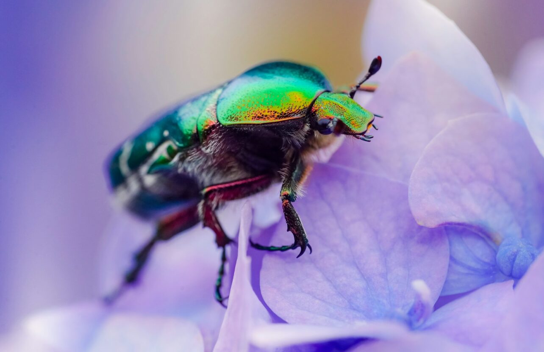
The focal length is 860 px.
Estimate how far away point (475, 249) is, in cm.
4.6
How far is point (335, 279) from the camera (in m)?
0.04
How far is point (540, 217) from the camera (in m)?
0.05
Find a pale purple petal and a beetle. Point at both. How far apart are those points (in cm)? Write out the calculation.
Pale purple petal: at (353, 253), depth: about 4.5 cm
Beetle: at (234, 151), depth: about 5.7 cm
Offset across the image: about 0.9 cm
Depth offset = 5.7 - 4.5 = 1.2 cm
Straight-line distance = sqrt(offset across the image^2 + depth offset^2) = sqrt(0.9^2 + 1.2^2) = 1.5 cm
